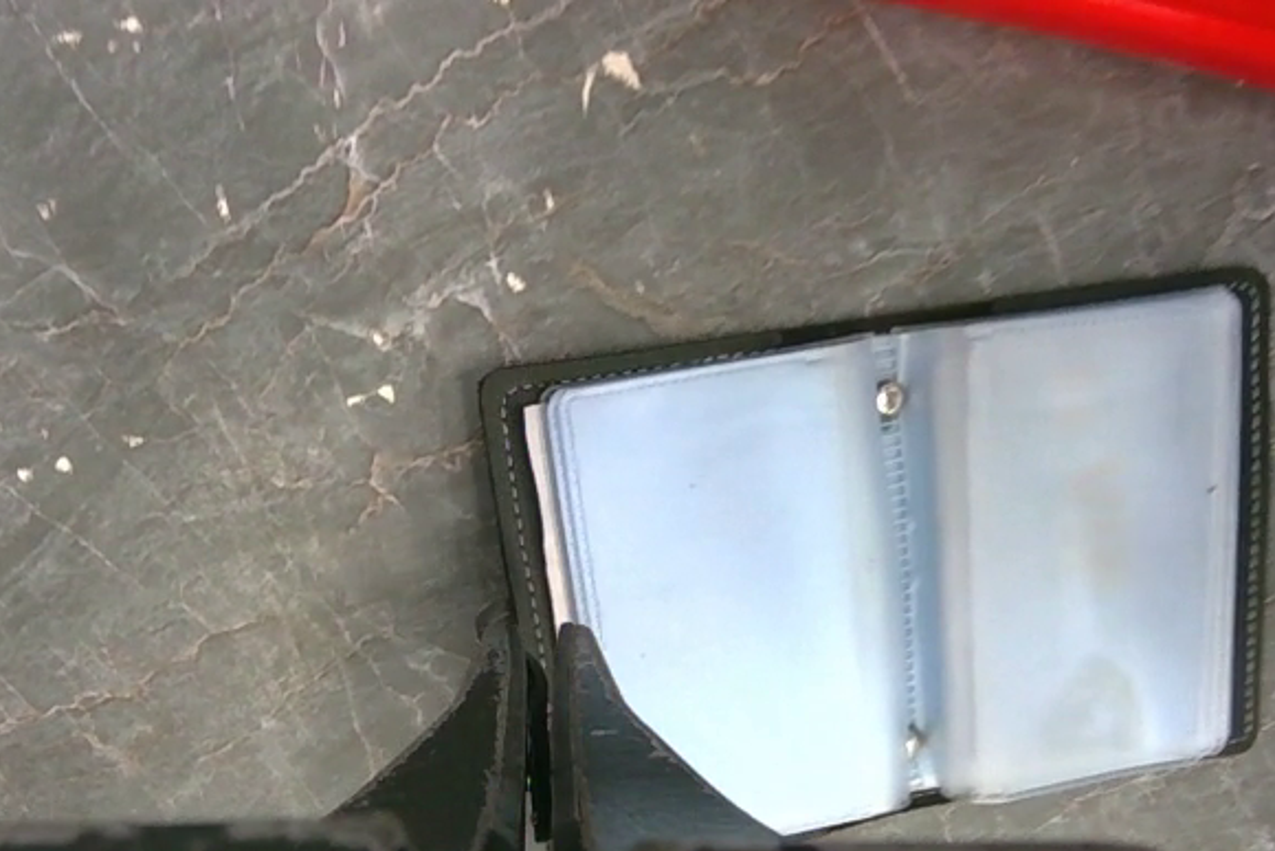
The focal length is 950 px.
The longest side of the wallet at (893, 528) is approximately 16 centimeters.
Width-wise, the wallet at (893, 528) comes in at 10 centimeters.
The wallet at (893, 528) is at a depth of 19 centimeters.
